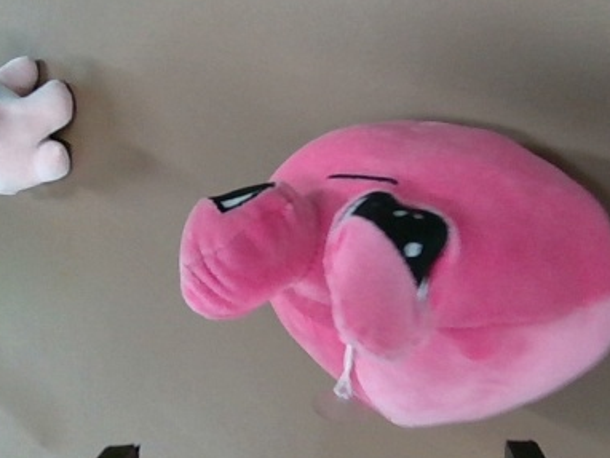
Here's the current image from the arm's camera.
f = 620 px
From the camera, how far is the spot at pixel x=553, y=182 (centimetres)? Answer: 27 centimetres
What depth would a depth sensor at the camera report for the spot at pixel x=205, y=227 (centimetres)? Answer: 25 centimetres
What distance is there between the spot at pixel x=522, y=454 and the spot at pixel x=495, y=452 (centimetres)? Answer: 28 centimetres
